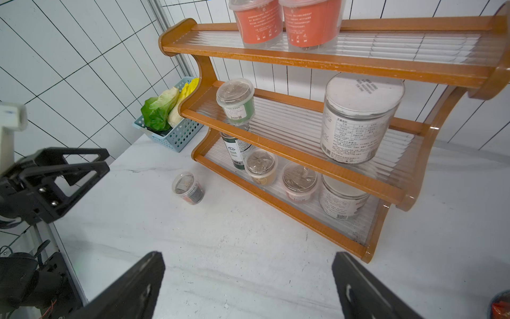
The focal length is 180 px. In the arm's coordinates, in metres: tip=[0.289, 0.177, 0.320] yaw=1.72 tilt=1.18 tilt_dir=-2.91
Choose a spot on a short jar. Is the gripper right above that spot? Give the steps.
Short jar: pixel (340, 198)
Going straight down, the gripper lands at: (283, 305)
Gap right in the image ≈ 0.122 m
Gap up in the image ≈ 0.130 m
Image right, in the arm's axes = (cos(yaw), sin(yaw)) = (cos(1.72), sin(1.72)) = (-0.149, 0.989)
Image up, in the arm's axes = (-sin(yaw), cos(yaw)) = (-0.989, -0.149)
Move = gap right × image right + gap up × image up = 0.122 × (-0.149, 0.989) + 0.130 × (-0.989, -0.149) = (-0.147, 0.101) m
Target = tip + move = (0.289, 0.177) + (-0.147, 0.101) = (0.142, 0.278) m
Distance to move = √((-0.147)² + 0.101²) = 0.178 m
Lined up (within 0.02 m)? 0.178 ≥ 0.02, so no
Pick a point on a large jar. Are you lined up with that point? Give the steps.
Large jar: pixel (362, 100)
Going straight down, the gripper lands at: (283, 305)
Gap right in the image ≈ 0.129 m
Gap up in the image ≈ 0.165 m
Image right, in the arm's axes = (cos(yaw), sin(yaw)) = (cos(1.72), sin(1.72)) = (-0.149, 0.989)
Image up, in the arm's axes = (-sin(yaw), cos(yaw)) = (-0.989, -0.149)
Move = gap right × image right + gap up × image up = 0.129 × (-0.149, 0.989) + 0.165 × (-0.989, -0.149) = (-0.182, 0.103) m
Target = tip + move = (0.289, 0.177) + (-0.182, 0.103) = (0.107, 0.280) m
Distance to move = √((-0.182)² + 0.103²) = 0.209 m
Lined up (within 0.02 m)? 0.209 ≥ 0.02, so no
